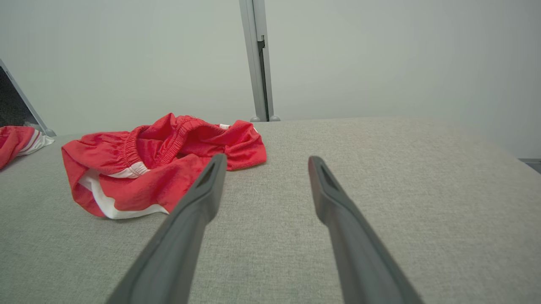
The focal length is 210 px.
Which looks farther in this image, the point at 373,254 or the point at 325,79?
the point at 325,79

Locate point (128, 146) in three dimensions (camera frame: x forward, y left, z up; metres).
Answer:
(0.242, 0.168, 0.003)

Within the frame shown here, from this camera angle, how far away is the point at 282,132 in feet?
1.261

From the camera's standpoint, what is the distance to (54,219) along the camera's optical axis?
0.246 meters

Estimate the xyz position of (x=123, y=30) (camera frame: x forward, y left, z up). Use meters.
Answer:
(0.628, 0.459, 0.374)

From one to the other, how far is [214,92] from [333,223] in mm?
701

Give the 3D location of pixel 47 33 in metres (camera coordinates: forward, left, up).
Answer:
(0.654, 0.758, 0.398)

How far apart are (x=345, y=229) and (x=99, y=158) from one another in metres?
0.263

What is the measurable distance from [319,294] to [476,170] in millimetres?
262

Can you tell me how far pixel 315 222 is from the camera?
0.696 ft

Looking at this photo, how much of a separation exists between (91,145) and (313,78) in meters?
0.575

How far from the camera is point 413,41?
1.797ft

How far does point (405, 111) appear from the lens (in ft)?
2.154

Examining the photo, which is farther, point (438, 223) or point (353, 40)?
point (353, 40)

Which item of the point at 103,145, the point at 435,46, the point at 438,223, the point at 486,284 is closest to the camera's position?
the point at 486,284

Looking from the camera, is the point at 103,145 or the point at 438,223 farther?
the point at 103,145

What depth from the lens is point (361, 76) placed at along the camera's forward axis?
0.617m

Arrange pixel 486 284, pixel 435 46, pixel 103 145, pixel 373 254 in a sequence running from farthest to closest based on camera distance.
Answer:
pixel 435 46, pixel 103 145, pixel 486 284, pixel 373 254

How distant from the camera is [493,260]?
0.546 ft

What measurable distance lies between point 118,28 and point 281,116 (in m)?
0.585

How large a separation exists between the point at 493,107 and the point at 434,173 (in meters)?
0.620

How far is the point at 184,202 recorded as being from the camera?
0.248ft

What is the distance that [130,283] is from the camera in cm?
5.0
